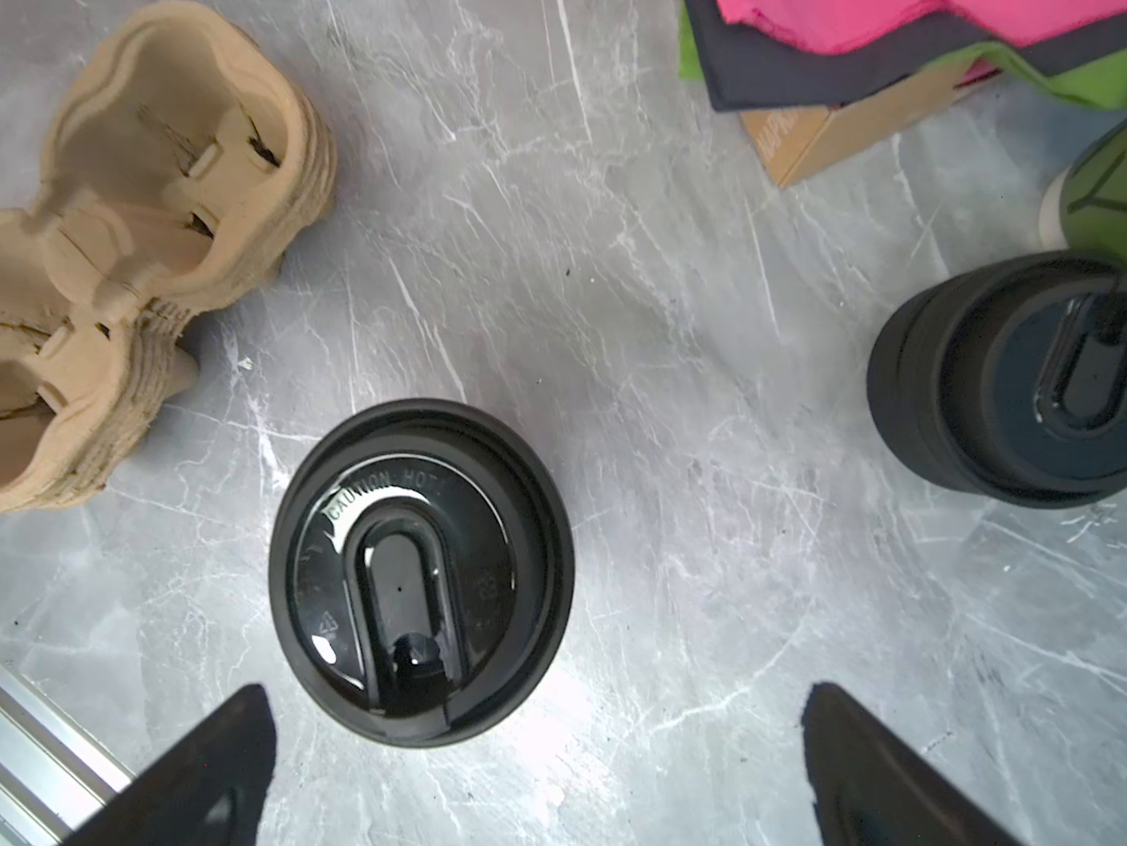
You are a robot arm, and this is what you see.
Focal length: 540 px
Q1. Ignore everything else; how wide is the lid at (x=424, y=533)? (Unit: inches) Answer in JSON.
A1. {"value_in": 3.2}

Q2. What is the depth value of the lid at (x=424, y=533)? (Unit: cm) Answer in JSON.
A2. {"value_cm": 14.1}

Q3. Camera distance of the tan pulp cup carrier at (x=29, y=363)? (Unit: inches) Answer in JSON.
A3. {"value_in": 10.4}

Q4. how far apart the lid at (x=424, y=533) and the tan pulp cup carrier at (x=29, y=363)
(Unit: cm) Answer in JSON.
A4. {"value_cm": 25.4}

